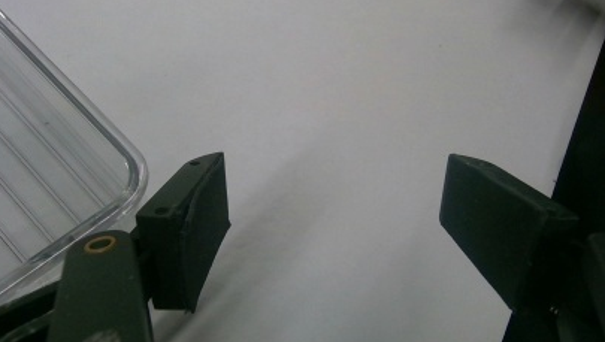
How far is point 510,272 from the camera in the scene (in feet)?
0.26

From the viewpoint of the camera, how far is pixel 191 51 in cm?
18.3

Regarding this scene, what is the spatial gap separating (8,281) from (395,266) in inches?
6.17

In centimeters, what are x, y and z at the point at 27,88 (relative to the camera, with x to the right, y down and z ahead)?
(-12.7, -3.8, 14.9)

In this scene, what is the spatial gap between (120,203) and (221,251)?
0.05 meters

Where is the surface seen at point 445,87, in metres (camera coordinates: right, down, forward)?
(0.099, -0.058, 0.224)

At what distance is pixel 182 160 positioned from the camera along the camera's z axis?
154 millimetres

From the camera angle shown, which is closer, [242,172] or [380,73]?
[242,172]

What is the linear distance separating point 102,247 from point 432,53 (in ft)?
0.79

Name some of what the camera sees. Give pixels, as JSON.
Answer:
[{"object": "clear tray", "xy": [51, 176]}]

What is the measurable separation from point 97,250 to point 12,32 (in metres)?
0.17

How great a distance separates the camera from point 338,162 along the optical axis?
176 millimetres

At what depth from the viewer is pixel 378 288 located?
152mm

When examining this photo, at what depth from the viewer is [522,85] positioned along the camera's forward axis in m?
0.25

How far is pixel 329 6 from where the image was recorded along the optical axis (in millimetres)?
229

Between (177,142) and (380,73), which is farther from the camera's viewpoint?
(380,73)

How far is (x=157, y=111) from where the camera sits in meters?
0.16

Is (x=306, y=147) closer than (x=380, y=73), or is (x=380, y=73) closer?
(x=306, y=147)
